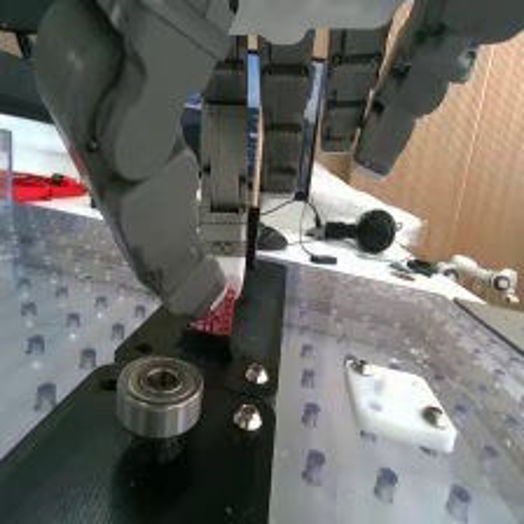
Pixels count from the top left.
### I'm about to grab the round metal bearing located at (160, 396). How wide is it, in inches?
My estimate is 0.9 inches.

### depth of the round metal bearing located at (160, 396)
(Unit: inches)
3.3 inches.

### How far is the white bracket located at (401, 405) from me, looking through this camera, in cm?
13.4 centimeters from the camera.

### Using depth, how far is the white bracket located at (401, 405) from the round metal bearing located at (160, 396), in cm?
They're about 10.0 centimeters apart.

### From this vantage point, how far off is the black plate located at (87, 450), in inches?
Maybe 3.4 inches.

